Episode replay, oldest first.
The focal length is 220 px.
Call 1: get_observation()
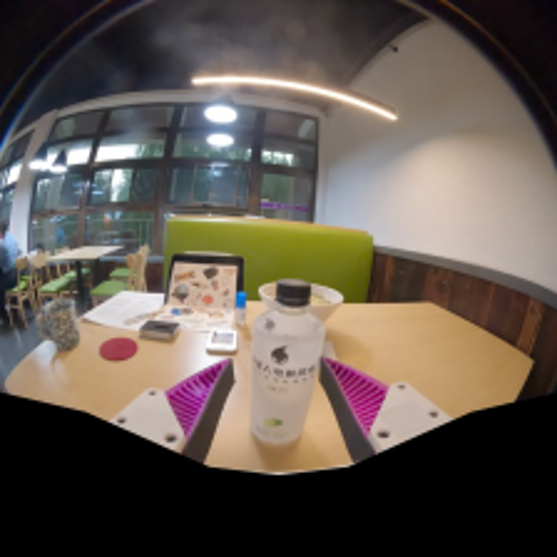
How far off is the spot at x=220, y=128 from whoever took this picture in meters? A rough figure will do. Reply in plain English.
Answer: Depth: 2.55 m.
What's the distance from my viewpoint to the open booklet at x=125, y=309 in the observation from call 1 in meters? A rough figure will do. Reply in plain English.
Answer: I'd say 0.51 m.
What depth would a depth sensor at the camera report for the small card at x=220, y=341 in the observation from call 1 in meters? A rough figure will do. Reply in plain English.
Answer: Maybe 0.42 m.
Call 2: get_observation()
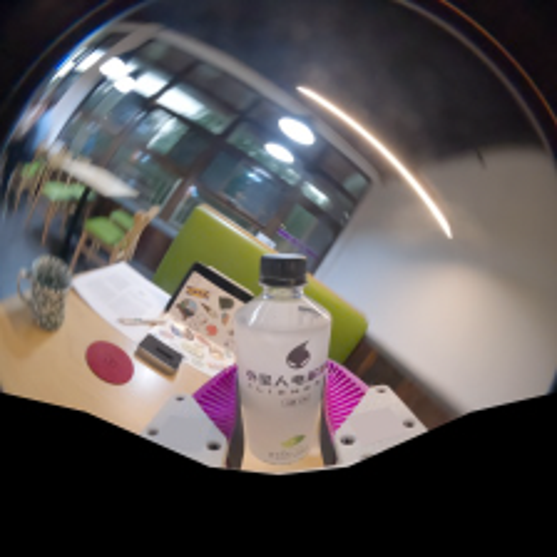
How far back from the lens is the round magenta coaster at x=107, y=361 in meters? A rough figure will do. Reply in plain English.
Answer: Approximately 0.24 m.
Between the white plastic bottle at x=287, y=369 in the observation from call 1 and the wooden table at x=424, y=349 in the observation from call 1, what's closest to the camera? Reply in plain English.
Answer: The white plastic bottle is in front.
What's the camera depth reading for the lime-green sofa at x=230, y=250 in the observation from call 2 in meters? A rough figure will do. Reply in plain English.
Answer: Depth: 1.13 m.
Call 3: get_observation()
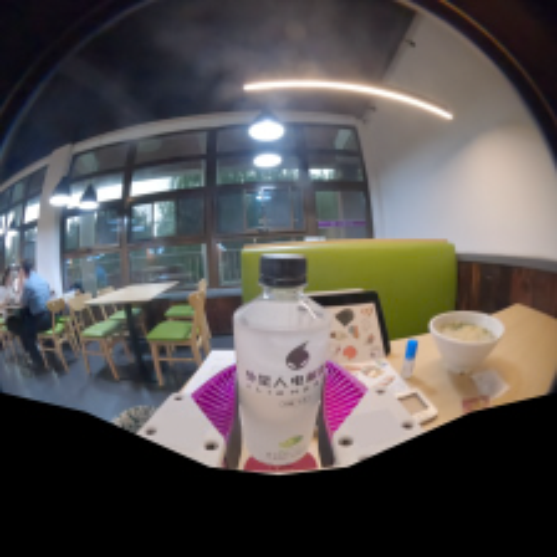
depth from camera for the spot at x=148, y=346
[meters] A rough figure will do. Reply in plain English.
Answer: Roughly 2.18 m from the viewpoint.
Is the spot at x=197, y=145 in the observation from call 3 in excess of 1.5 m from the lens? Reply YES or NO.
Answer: YES.
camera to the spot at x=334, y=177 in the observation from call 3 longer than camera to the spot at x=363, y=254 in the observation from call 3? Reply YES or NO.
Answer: YES.
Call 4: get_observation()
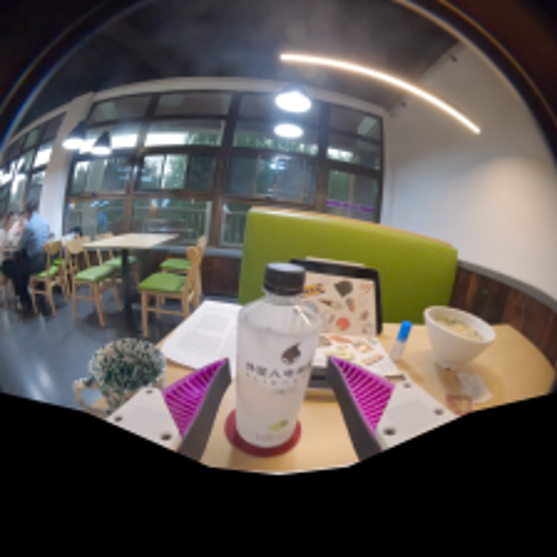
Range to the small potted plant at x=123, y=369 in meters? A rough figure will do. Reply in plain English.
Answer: Maybe 0.17 m.
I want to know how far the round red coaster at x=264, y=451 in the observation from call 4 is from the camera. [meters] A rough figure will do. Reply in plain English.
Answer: Roughly 0.17 m.
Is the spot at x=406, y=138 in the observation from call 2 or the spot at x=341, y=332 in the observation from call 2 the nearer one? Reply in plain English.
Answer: I'd say the spot at x=341, y=332 in the observation from call 2.
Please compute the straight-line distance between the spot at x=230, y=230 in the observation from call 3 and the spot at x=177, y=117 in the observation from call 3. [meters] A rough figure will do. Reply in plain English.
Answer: Somewhere around 1.94 m.
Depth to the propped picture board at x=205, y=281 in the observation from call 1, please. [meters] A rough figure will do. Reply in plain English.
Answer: Around 0.65 m.
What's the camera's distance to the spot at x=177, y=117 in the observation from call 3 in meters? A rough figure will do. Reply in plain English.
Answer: Roughly 2.20 m.
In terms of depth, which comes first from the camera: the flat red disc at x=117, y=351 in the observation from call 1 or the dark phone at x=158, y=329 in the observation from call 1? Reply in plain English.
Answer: Closer: the flat red disc
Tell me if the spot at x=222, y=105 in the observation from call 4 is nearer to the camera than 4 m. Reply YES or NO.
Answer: YES.
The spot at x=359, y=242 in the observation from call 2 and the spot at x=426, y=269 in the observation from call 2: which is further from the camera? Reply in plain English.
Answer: The spot at x=359, y=242 in the observation from call 2 is further away.
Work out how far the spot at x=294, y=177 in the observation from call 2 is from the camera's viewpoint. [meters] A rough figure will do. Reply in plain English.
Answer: It's roughly 2.90 m from the lens.
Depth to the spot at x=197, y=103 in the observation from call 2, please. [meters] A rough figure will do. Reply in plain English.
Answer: 2.20 m from the camera.
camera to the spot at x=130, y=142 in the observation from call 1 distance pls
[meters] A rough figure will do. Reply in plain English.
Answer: Somewhere near 2.16 m.
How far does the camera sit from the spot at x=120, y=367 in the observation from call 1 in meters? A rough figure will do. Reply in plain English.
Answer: Roughly 0.27 m from the viewpoint.
